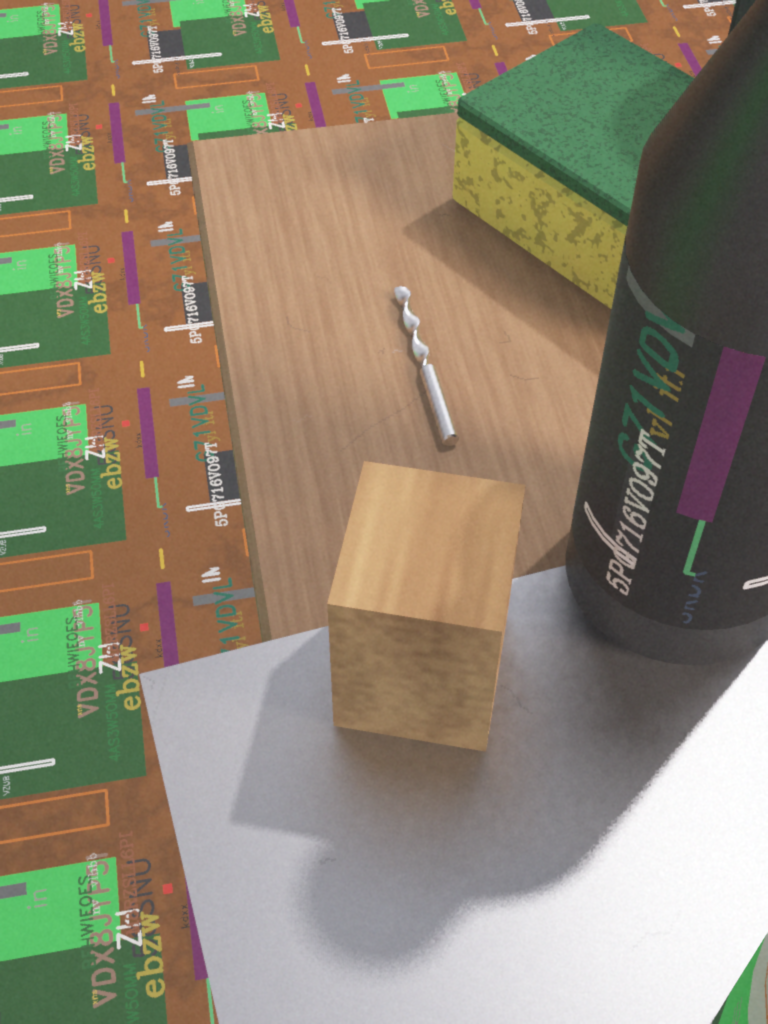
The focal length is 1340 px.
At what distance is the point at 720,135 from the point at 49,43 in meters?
1.446

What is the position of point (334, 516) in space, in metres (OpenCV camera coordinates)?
(-0.012, 0.001, 0.338)

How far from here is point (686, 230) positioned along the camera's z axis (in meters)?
0.223

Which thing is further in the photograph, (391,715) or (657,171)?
(391,715)

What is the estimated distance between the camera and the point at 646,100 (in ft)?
1.260

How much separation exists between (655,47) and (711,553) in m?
1.371

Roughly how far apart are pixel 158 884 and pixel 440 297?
0.631 meters

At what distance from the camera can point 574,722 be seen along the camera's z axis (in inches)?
11.81

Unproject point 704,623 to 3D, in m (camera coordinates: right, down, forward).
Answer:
(0.070, 0.024, 0.295)

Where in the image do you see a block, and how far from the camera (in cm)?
(422, 604), 26.1 cm

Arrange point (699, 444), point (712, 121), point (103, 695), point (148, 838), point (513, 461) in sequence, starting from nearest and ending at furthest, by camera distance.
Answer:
point (712, 121) < point (699, 444) < point (513, 461) < point (148, 838) < point (103, 695)

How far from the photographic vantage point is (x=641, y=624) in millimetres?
302

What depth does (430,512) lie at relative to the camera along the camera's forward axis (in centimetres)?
27.5

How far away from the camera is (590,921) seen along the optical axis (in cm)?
27.2

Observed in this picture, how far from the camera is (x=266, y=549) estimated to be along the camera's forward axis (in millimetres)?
332

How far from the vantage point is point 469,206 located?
40.7cm

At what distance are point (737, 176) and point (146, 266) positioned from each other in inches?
44.26

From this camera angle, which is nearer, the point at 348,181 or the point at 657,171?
the point at 657,171
